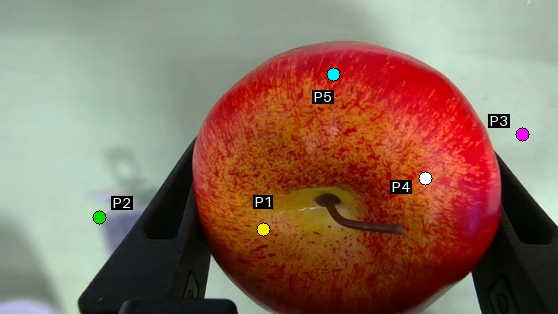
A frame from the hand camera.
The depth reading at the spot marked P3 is 14.4 cm.
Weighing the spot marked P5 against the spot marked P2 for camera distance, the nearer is the spot marked P5.
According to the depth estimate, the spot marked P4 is 6.7 cm from the camera.
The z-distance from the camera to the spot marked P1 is 7.6 cm.
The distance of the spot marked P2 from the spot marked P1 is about 15.8 cm.
